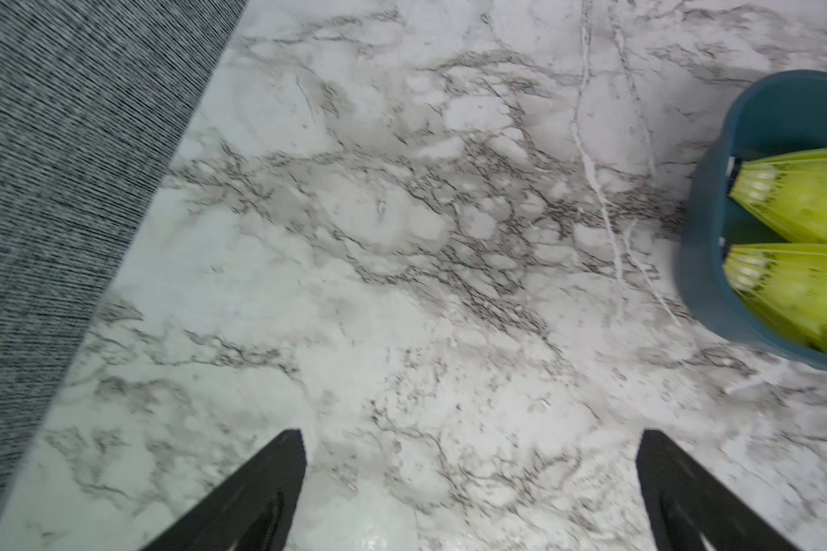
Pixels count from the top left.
**How far is the fingertip position from the box near 708,267 in centimetres?**
16.8 centimetres away.

